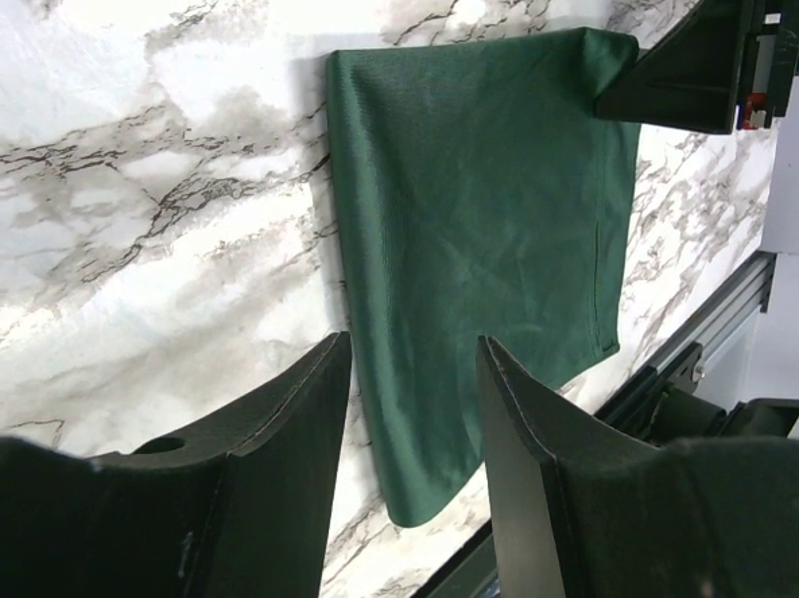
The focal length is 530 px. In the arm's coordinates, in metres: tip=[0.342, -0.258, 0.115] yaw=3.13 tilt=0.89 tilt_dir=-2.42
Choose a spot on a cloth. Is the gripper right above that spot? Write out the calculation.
Cloth: at (483, 186)
Going straight down, the gripper lands at: (260, 271)
Gap right in the image ≈ 0.125 m
Gap up in the image ≈ 0.022 m
Image right, in the arm's axes = (cos(yaw), sin(yaw)) = (cos(3.13), sin(3.13)) = (-1.000, 0.012)
Image up, in the arm's axes = (-sin(yaw), cos(yaw)) = (-0.012, -1.000)
Move = gap right × image right + gap up × image up = 0.125 × (-1.000, 0.012) + 0.022 × (-0.012, -1.000) = (-0.125, -0.020) m
Target = tip + move = (0.342, -0.258) + (-0.125, -0.020) = (0.217, -0.278) m
Distance to move = √((-0.125)² + (-0.020)²) = 0.127 m
Lined up (within 0.02 m)? 0.127 ≥ 0.02, so no
